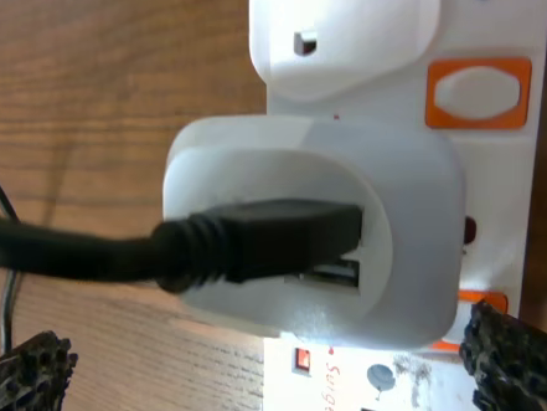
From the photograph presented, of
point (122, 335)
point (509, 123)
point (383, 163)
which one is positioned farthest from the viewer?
point (122, 335)

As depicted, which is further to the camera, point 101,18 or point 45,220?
point 45,220

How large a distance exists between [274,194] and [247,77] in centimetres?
8.2

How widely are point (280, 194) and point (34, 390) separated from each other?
6.4 cm

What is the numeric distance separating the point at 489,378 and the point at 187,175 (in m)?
0.08

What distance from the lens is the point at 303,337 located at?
3.20 inches

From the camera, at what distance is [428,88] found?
0.307ft

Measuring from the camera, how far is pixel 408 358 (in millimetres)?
105

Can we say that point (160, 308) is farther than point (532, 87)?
Yes

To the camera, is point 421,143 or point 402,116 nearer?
point 421,143

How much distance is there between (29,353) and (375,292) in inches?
2.77

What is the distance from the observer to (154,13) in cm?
16.0

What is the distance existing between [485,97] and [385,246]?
0.05m

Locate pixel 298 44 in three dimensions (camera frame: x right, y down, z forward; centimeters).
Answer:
(0.6, -4.2, 10.5)

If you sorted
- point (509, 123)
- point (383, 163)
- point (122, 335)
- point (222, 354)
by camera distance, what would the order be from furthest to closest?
1. point (122, 335)
2. point (222, 354)
3. point (509, 123)
4. point (383, 163)

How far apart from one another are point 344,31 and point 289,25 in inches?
0.60

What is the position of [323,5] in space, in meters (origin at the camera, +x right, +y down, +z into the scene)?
(0.012, -0.049, 0.100)

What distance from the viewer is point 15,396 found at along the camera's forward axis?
0.07 meters

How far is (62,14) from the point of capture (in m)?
0.18

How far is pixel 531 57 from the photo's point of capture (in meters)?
0.09

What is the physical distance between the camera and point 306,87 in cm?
10.5

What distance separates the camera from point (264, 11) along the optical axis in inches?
4.24

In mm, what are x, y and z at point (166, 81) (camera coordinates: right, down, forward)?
(-44, -51, 162)
